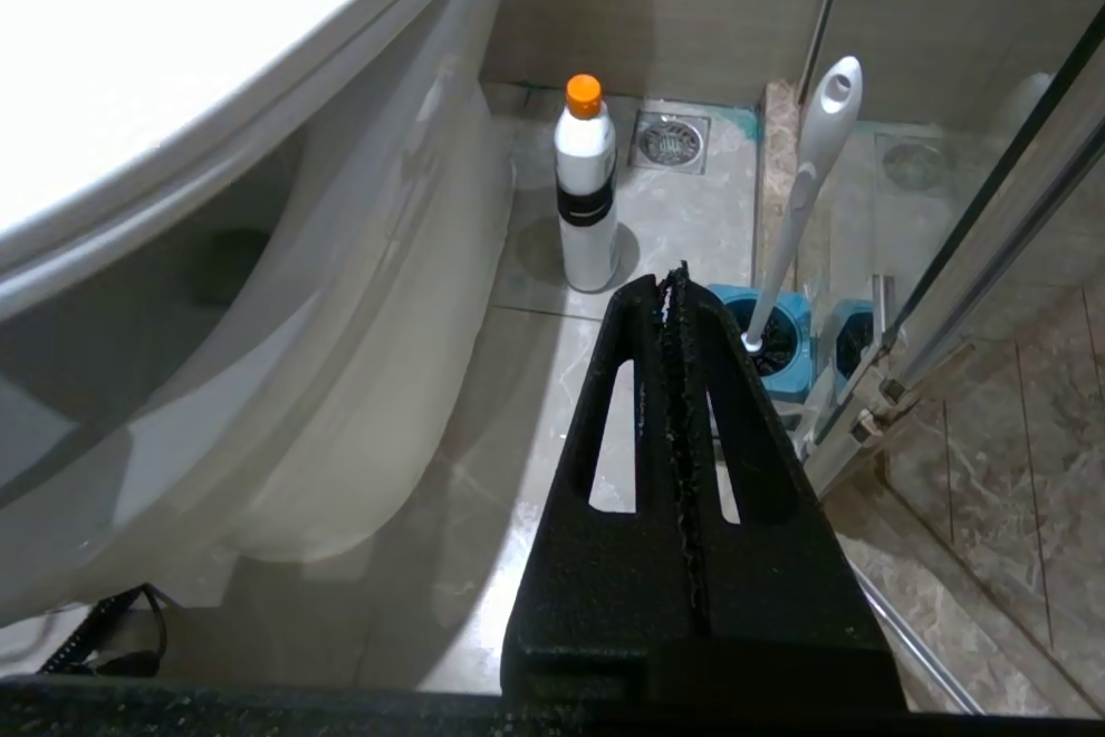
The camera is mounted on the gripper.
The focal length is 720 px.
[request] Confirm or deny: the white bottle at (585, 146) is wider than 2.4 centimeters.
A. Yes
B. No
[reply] A.
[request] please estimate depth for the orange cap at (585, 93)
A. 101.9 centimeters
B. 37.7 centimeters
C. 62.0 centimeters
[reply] C.
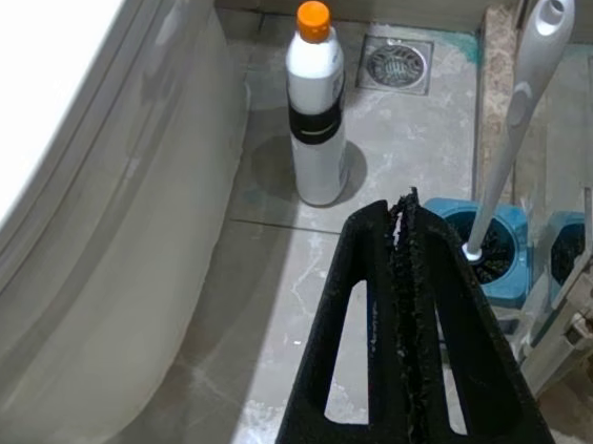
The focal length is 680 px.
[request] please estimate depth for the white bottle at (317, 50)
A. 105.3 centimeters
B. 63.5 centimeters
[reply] B.
